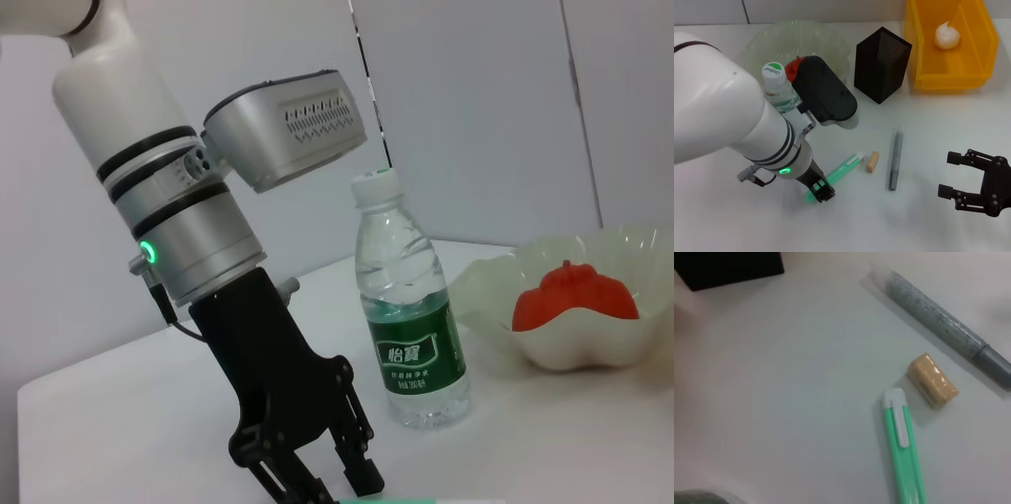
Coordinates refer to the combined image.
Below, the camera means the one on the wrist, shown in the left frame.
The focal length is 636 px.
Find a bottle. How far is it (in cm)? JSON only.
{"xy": [405, 316], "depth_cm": 41.7}
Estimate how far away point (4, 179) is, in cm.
79.0
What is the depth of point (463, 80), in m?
0.786
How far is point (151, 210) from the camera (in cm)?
31.8
